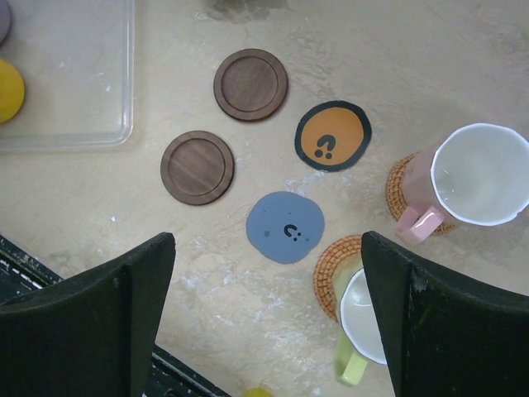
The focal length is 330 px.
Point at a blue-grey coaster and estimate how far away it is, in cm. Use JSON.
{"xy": [285, 222], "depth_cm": 38.2}
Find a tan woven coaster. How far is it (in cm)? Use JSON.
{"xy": [345, 247], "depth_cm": 37.3}
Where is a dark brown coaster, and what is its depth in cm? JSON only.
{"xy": [250, 84], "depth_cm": 39.0}
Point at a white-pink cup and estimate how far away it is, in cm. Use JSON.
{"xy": [469, 179], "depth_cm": 32.8}
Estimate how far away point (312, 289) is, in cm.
37.8
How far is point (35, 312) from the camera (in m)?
0.06
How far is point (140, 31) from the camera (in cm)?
40.8
